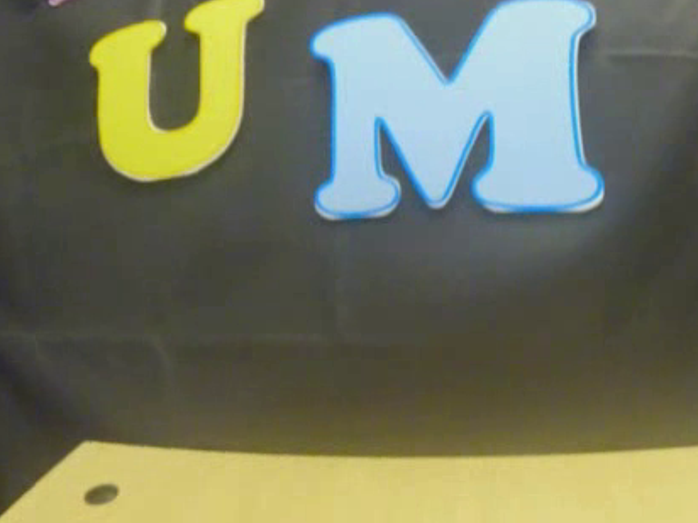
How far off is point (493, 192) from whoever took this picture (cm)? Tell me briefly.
The depth of point (493, 192) is 63 cm.
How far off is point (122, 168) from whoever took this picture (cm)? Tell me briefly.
The depth of point (122, 168) is 79 cm.
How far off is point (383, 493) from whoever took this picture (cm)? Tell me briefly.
The depth of point (383, 493) is 65 cm.
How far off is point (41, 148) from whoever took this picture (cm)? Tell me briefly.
The depth of point (41, 148) is 84 cm.
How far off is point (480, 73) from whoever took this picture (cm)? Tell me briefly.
The depth of point (480, 73) is 61 cm.
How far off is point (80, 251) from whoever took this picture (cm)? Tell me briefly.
The depth of point (80, 251) is 84 cm.
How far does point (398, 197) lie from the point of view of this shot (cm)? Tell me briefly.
From the viewpoint of this photo, point (398, 197) is 66 cm away.
